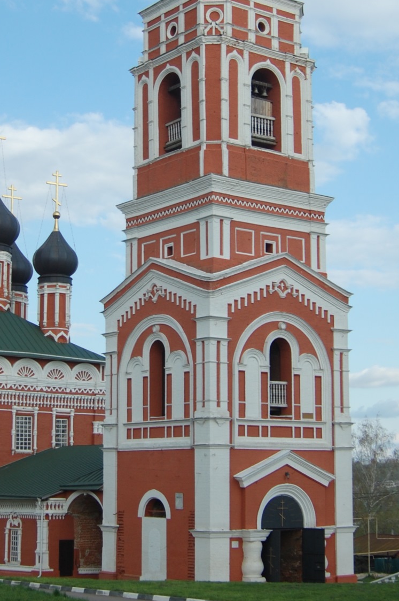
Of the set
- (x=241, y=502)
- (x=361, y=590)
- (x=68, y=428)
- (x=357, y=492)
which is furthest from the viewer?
(x=357, y=492)

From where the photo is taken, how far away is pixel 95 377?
135 ft

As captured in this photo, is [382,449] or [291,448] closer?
[291,448]

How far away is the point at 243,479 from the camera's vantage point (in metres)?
24.4

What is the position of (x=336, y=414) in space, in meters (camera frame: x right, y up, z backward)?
(3.57, -2.97, -26.89)

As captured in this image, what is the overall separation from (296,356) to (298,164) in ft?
17.4

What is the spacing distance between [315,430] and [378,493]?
33.2 m

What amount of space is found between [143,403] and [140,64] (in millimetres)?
9648

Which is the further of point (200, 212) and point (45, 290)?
point (45, 290)

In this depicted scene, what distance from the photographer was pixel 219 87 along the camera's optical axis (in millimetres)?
26481

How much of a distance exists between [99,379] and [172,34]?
1684 cm

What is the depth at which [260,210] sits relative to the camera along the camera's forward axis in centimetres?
2646

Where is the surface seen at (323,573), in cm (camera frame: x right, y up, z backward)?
(308, -680, -2567)

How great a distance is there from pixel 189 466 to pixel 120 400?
11.9ft

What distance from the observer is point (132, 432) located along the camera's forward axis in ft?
88.5

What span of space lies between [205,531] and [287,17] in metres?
14.4

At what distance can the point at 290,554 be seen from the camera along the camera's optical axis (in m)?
26.0

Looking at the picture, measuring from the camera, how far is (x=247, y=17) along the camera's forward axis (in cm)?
2767

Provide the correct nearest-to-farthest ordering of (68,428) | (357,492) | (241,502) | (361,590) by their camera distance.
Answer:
(361,590), (241,502), (68,428), (357,492)

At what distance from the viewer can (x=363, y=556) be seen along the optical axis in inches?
1607

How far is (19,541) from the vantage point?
104 ft

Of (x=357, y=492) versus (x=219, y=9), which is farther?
(x=357, y=492)

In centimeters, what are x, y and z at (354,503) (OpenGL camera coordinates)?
(920, -1200, -6108)
